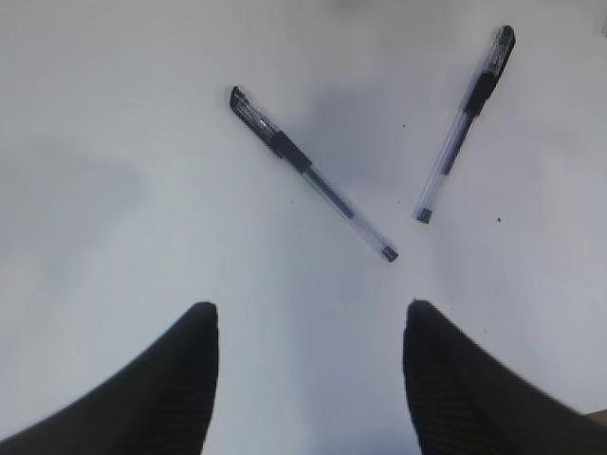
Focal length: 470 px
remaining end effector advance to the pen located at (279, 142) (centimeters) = 19.3
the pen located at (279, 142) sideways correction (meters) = 0.019 to the left
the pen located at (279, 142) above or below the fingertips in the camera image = above
